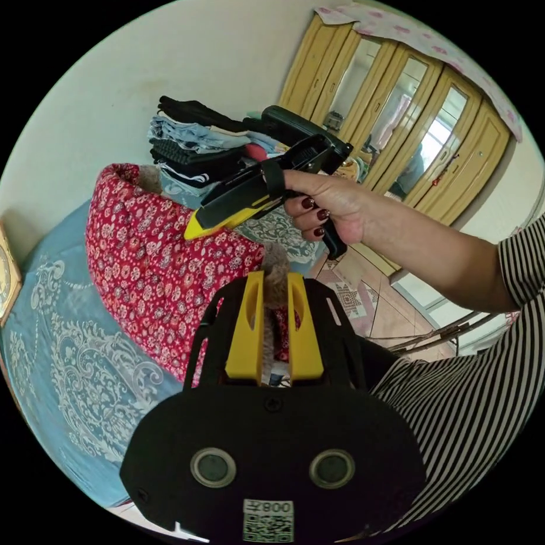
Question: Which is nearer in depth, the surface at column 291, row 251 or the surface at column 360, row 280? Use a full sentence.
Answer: Out of the surface at column 291, row 251 and the surface at column 360, row 280, closest to the camera is the surface at column 291, row 251.

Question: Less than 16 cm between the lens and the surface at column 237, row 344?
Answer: Yes.

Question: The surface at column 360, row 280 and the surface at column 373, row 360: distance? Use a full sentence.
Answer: As the crow flies, the surface at column 360, row 280 to the surface at column 373, row 360 is 152 cm.

